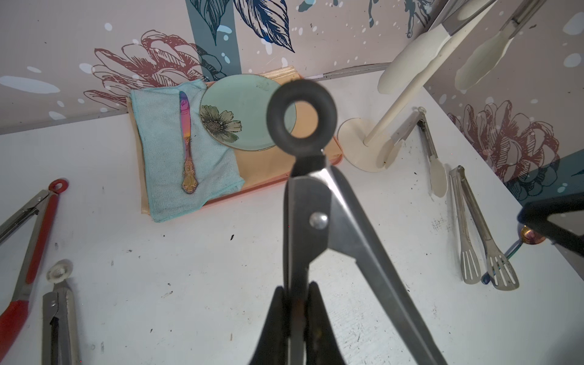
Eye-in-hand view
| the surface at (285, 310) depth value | 0.084 m. |
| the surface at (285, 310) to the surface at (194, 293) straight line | 0.278 m. |
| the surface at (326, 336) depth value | 0.066 m. |
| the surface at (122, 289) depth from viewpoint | 0.288 m. |
